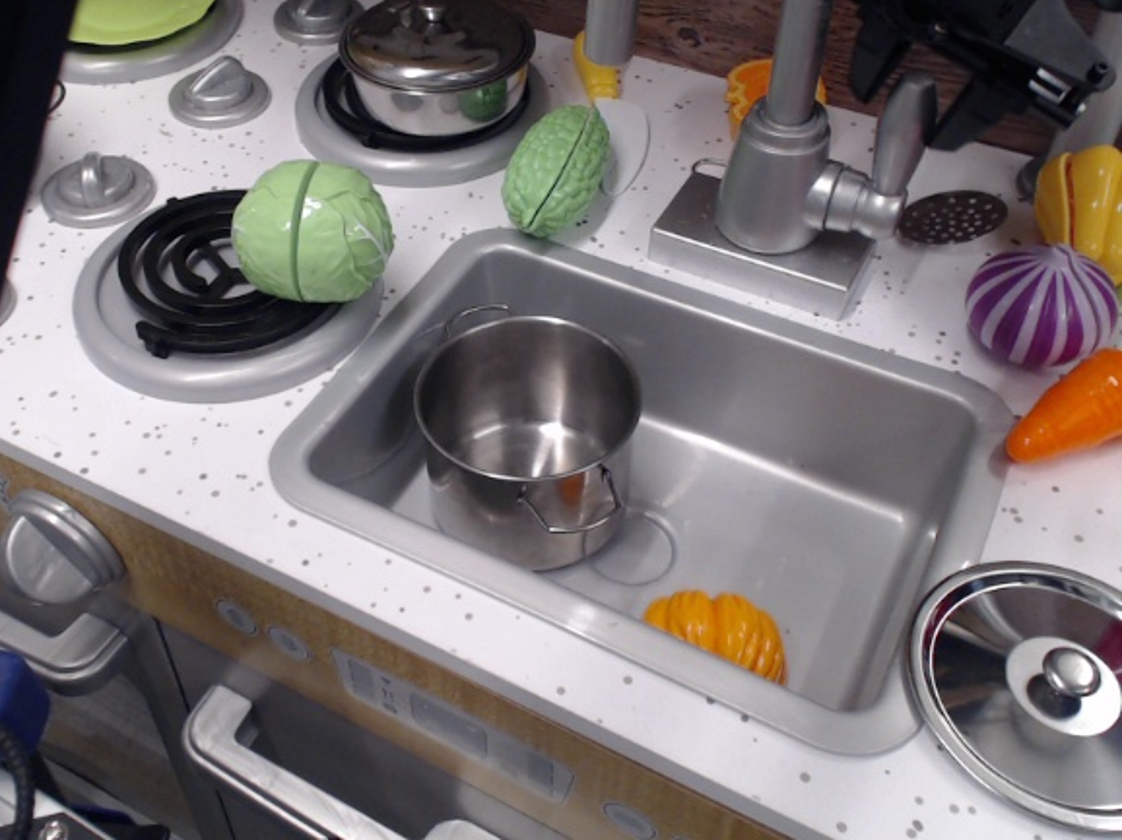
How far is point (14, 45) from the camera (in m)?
0.132
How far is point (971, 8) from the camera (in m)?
0.402
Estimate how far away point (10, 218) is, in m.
0.143
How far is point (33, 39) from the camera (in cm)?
13.3
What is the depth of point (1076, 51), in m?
0.406
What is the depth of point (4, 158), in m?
0.138
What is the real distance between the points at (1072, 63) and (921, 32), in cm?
5.4
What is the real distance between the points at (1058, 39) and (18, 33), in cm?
37.7
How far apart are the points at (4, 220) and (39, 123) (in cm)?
1.3
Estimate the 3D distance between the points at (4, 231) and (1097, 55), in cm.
38.4
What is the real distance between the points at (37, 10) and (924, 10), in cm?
37.2
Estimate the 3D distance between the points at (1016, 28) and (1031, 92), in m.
0.028
